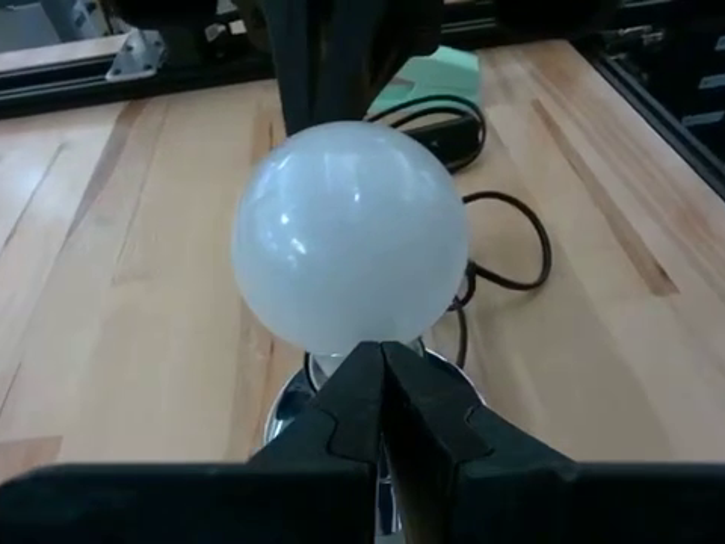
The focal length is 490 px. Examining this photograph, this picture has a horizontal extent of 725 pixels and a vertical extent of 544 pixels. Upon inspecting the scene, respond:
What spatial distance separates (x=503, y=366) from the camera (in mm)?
242

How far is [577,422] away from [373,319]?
146 millimetres

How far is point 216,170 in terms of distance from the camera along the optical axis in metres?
0.374

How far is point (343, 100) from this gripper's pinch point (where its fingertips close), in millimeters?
77

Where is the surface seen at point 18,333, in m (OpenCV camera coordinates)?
(-0.203, 0.036, 0.276)

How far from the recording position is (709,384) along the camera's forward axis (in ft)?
0.751

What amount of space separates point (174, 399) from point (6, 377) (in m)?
0.102

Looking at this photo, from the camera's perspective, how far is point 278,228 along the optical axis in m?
0.117

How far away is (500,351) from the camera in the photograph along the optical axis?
248 mm

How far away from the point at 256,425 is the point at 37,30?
8.236 feet

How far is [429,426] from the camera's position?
0.225 feet

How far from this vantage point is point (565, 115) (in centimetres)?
38.9

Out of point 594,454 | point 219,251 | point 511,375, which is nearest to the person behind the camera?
point 594,454

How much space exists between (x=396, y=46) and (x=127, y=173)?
0.962ft

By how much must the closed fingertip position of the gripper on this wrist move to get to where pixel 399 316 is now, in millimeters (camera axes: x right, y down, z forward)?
(5, -9, 14)

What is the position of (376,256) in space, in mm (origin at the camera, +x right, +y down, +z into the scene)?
(3, -4, 117)

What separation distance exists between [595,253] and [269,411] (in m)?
0.203

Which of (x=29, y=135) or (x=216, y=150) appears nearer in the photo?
(x=216, y=150)

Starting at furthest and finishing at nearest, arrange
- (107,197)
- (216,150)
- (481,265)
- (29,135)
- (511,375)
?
(29,135) → (216,150) → (107,197) → (481,265) → (511,375)

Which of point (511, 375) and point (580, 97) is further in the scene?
point (580, 97)

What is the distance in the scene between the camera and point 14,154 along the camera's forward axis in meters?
0.414

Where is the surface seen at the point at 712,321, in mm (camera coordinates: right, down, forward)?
(174, 25, 252)

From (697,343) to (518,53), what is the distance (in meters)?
0.325

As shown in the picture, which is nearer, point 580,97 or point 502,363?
point 502,363

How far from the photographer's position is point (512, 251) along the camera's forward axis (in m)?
0.294

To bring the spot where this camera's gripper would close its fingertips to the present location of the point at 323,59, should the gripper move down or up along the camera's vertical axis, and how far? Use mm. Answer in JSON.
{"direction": "up", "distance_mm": 82}

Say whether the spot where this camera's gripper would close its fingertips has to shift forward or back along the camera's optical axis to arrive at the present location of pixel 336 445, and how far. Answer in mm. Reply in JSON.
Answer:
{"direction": "back", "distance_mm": 49}
